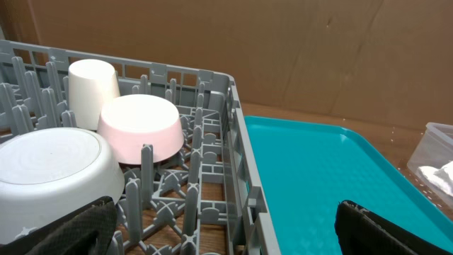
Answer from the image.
Which lies nearer to the arm's fingertips, the white cup at (93, 81) or the bowl at (139, 117)?
the bowl
